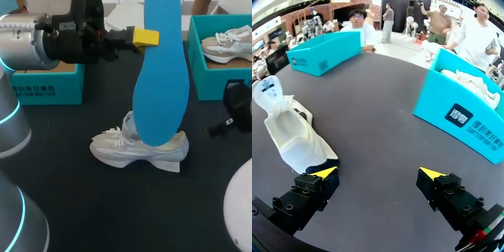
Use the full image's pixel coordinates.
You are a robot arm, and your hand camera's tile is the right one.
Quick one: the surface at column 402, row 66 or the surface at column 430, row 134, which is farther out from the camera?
the surface at column 402, row 66
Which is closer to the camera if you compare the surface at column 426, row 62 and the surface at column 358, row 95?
the surface at column 358, row 95
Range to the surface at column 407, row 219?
152 mm
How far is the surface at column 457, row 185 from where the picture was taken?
60 mm
